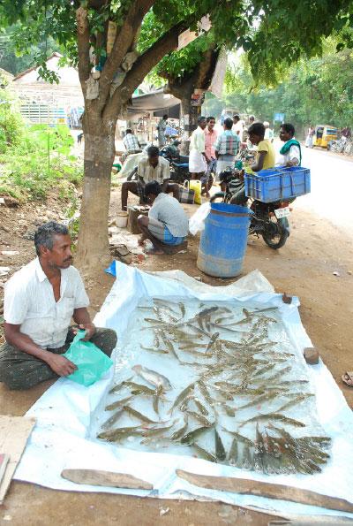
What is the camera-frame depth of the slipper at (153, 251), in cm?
638.7
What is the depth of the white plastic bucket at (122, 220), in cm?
739.8
